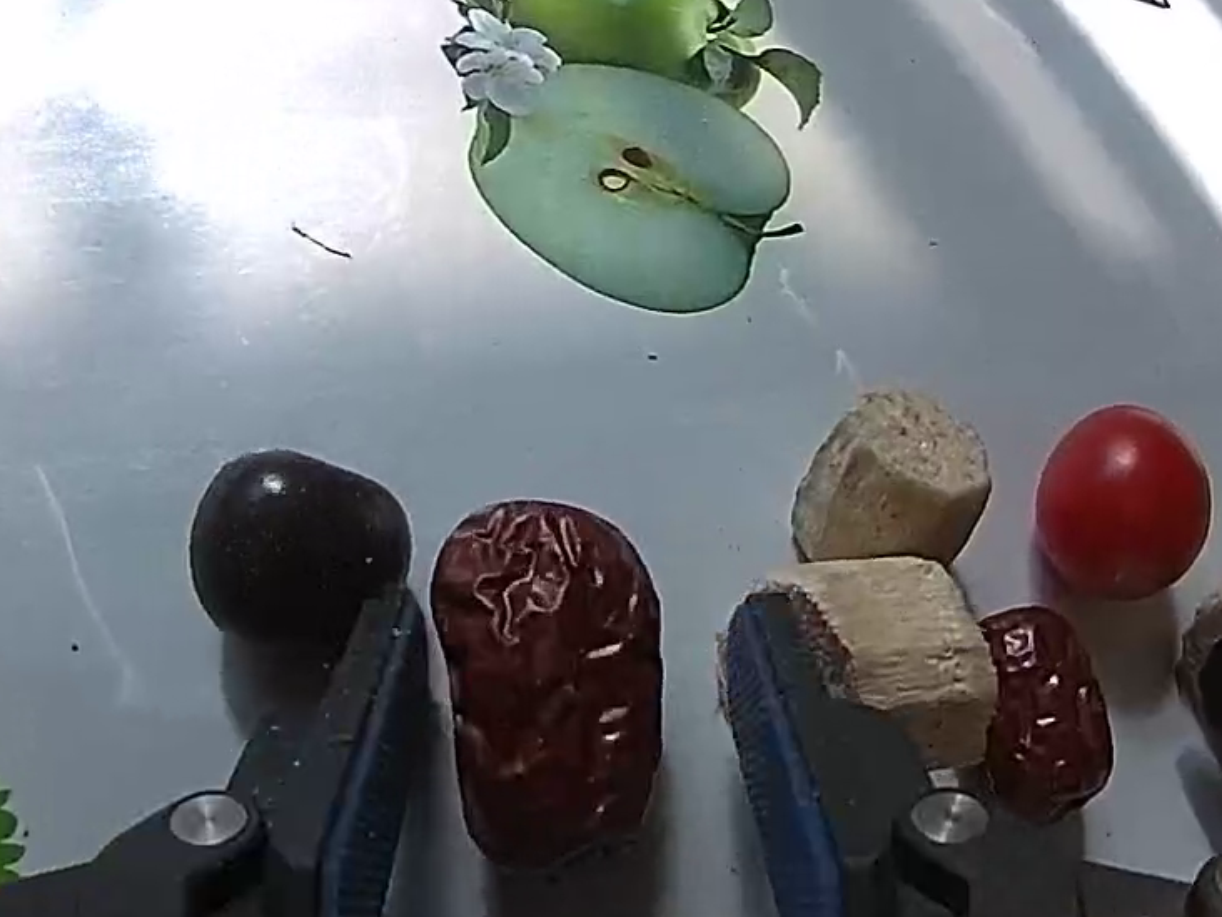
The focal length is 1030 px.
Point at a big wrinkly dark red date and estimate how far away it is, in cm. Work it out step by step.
Location: (546, 612)
Edges: (452, 696), (660, 663)
Size in the image = √((660 − 452)² + (696 − 663)²) = 211 px
Actual size ≈ 2.2 cm
Distance from the camera = focal length × actual size / size in the image = 1030 × 2.2 / 211 = 10.7 cm
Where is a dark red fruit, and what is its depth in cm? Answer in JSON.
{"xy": [1122, 498], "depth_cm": 13.6}
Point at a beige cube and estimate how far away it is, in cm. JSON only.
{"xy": [898, 476], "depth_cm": 13.0}
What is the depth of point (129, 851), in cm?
6.8
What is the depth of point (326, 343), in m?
0.149
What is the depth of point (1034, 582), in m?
0.151
